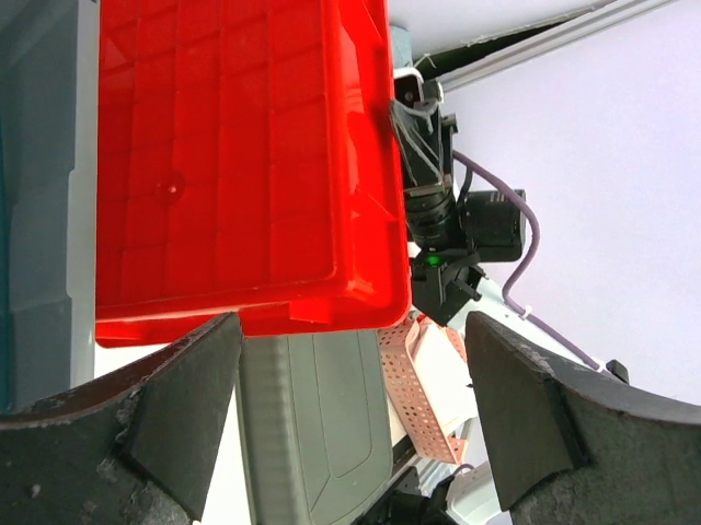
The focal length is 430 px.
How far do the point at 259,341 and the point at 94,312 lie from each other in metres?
0.26

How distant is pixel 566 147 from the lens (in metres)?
0.81

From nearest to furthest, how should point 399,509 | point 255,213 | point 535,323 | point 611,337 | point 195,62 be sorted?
1. point 255,213
2. point 195,62
3. point 535,323
4. point 399,509
5. point 611,337

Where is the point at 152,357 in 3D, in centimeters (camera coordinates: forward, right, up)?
(10.0, -4.8, -2.3)

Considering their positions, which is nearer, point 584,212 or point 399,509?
point 399,509

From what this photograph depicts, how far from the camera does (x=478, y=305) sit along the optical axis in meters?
0.46

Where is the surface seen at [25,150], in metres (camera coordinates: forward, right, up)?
(0.268, -0.210, 0.071)

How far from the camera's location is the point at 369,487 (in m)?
0.59

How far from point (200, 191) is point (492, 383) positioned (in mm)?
200

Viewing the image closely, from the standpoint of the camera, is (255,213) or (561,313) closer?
(255,213)

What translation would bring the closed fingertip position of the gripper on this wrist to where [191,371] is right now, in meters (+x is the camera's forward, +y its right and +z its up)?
(-0.046, -0.038, -0.007)

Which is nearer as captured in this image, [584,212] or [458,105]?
[584,212]

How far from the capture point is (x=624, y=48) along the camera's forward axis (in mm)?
749

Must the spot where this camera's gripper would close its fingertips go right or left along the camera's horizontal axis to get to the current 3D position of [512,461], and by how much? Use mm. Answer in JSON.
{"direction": "right", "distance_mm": 40}

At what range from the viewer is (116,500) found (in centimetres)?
7.3

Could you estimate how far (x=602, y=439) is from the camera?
0.06m

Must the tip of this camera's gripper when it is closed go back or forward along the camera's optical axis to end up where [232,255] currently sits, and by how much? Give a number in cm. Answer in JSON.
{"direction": "forward", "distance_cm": 8.5}

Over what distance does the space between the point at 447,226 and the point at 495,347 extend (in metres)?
0.33

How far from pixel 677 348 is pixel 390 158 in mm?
726

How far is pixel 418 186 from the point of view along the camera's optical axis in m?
0.35

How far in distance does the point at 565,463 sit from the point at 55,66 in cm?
32.6

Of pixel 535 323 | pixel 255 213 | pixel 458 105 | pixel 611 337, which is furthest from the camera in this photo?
pixel 458 105

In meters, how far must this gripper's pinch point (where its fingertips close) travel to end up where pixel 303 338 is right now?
0.39

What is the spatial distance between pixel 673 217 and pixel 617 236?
8.9cm

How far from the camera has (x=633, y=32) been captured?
29.19 inches

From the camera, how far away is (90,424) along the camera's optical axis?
6.4 cm

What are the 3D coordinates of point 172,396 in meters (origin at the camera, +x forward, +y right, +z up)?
(0.093, -0.040, -0.029)
